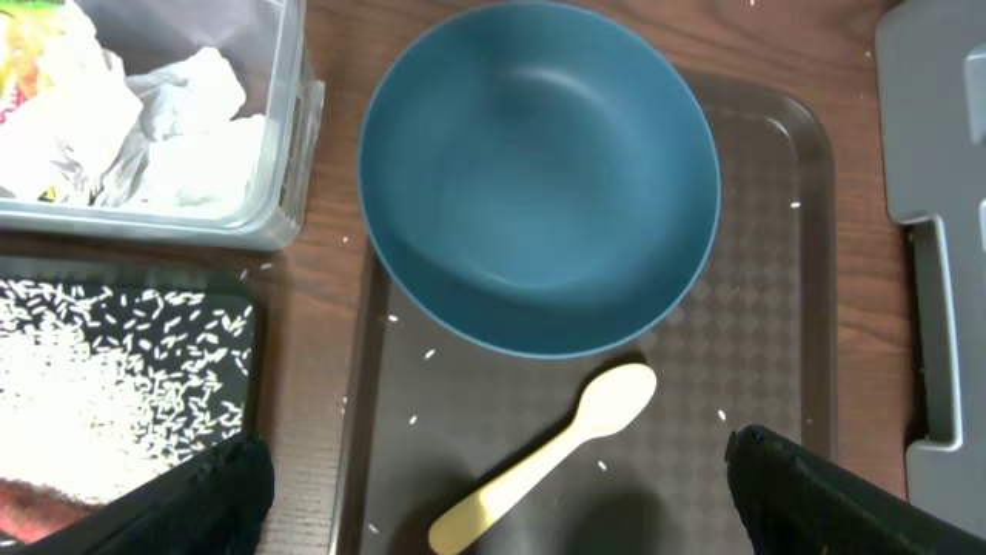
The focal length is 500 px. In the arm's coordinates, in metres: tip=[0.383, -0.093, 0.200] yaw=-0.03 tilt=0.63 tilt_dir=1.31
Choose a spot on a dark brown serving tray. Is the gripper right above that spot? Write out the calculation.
Dark brown serving tray: pixel (453, 410)
Spot straight below the gripper: (436, 389)
Offset right in the image: about 0.010 m
Offset up in the image: about -0.012 m
Image right, in the arm's axes = (cos(yaw), sin(yaw)) = (cos(-0.03), sin(-0.03)) = (1.000, -0.030)
Image up, in the arm's axes = (-sin(yaw), cos(yaw)) = (0.030, 1.000)
Move = offset right * image right + offset up * image up = 0.010 * (1.000, -0.030) + (-0.012) * (0.030, 1.000) = (0.010, -0.012) m
Target = tip + move = (0.383, -0.093) + (0.010, -0.012) = (0.393, -0.105) m
Distance to move = sqrt(0.010^2 + (-0.012)^2) = 0.016 m
Lined up (within 0.02 m)? 0.016 < 0.02, so yes
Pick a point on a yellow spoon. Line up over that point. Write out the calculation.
Yellow spoon: pixel (618, 393)
Spot straight below the gripper: (436, 389)
Offset right in the image: about 0.109 m
Offset up in the image: about -0.002 m
Image right, in the arm's axes = (cos(yaw), sin(yaw)) = (cos(-0.03), sin(-0.03)) = (1.000, -0.030)
Image up, in the arm's axes = (-sin(yaw), cos(yaw)) = (0.030, 1.000)
Move = offset right * image right + offset up * image up = 0.109 * (1.000, -0.030) + (-0.002) * (0.030, 1.000) = (0.109, -0.005) m
Target = tip + move = (0.383, -0.093) + (0.109, -0.005) = (0.492, -0.098) m
Distance to move = sqrt(0.109^2 + (-0.005)^2) = 0.109 m
Lined up to begin with (within 0.02 m)? 0.109 >= 0.02, so no
